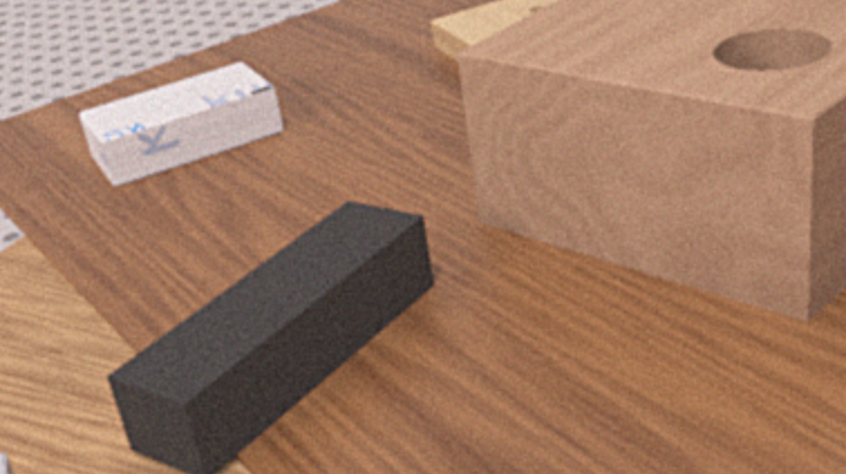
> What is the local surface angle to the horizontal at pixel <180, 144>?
Around 90 degrees.
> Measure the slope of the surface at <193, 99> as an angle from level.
Around 2 degrees.
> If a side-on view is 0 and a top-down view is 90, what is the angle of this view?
Around 28 degrees.
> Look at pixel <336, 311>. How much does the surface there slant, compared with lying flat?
Around 90 degrees.
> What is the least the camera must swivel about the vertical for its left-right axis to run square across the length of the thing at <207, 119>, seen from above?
Around 67 degrees.
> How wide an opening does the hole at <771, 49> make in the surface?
Around 1.1 inches.
